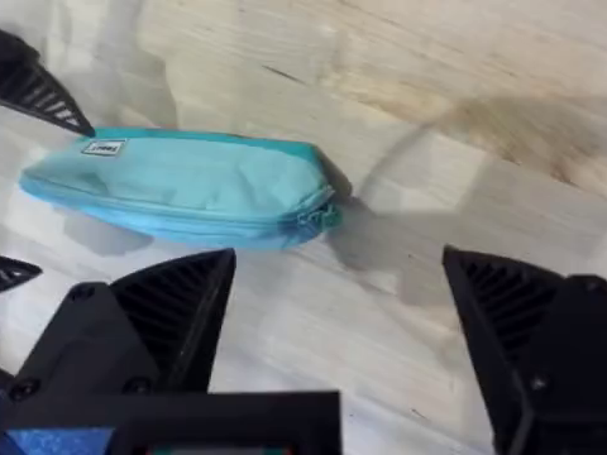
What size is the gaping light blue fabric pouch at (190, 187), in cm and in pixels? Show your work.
True size ~ 22.6 cm
Opposite edges: (21, 177), (331, 197)
Size in pixels = sqrt((331 - 21)**2 + (197 - 177)**2) = 311 px
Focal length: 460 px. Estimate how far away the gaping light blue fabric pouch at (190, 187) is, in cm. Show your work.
Depth = focal length * true size / size in pixels = 460 * 22.6 / 311 = 33.4 cm
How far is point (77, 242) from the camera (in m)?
0.43
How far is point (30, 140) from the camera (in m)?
0.43
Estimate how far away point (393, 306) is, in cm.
37.8
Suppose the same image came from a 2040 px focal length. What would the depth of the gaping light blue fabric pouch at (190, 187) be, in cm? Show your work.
Depth = focal length * true size / size in pixels = 2040 * 22.6 / 311 = 148.2 cm
